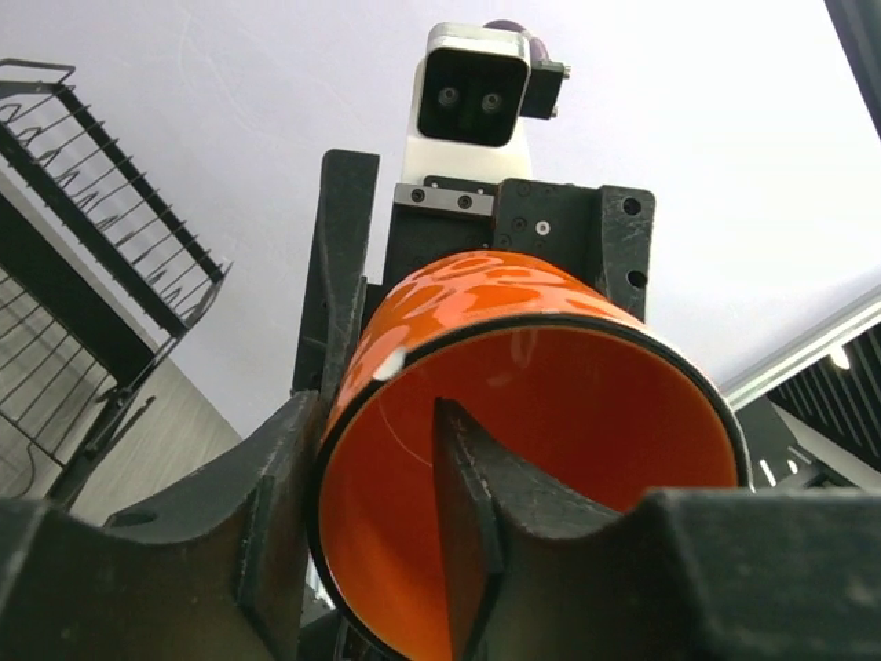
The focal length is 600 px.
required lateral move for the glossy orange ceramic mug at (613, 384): right
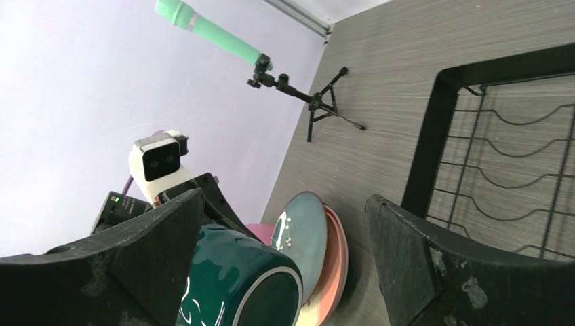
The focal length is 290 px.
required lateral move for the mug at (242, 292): left
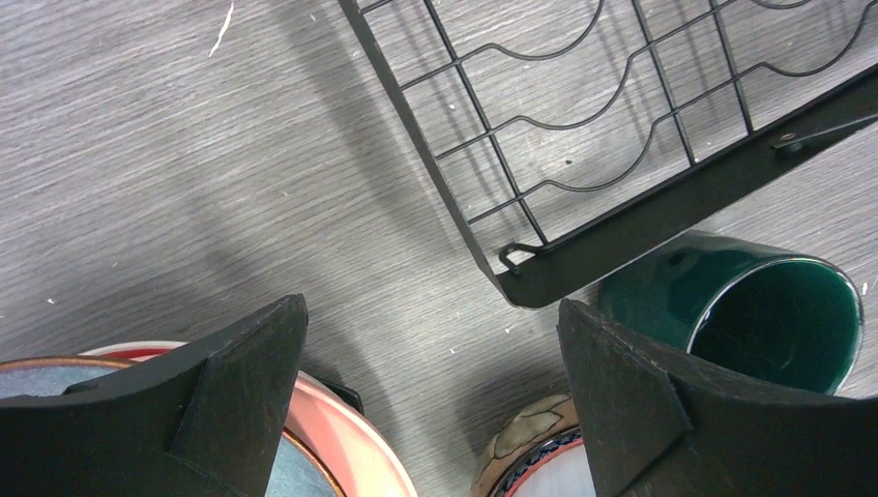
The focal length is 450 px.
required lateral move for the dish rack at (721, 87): right
